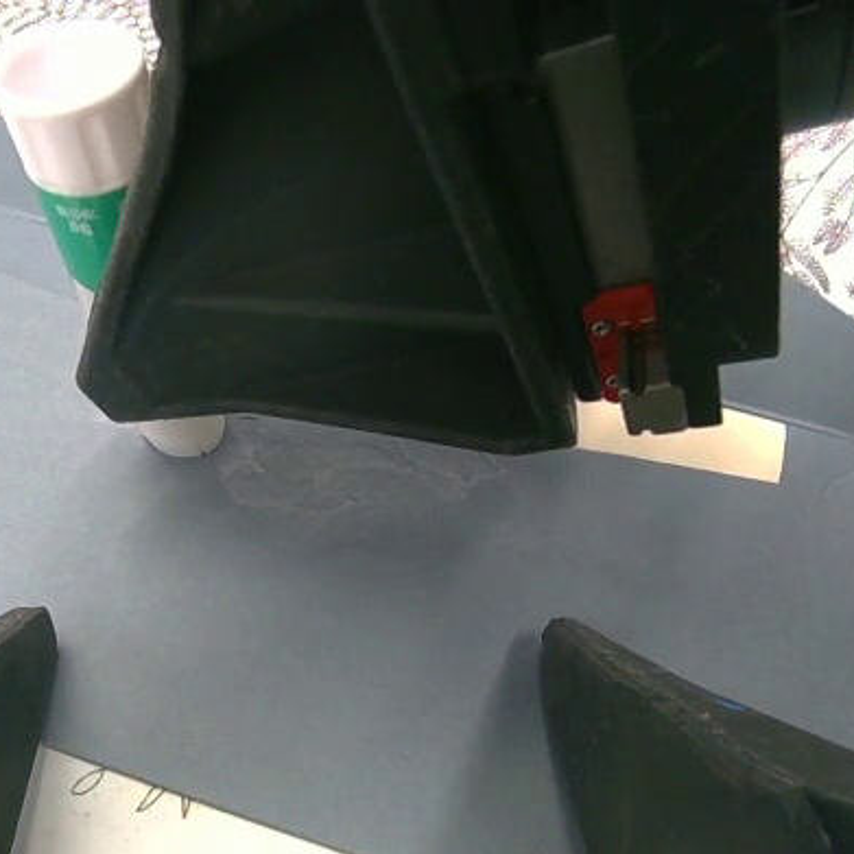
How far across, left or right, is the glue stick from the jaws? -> left by 27 mm
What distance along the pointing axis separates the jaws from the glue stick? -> around 26 mm
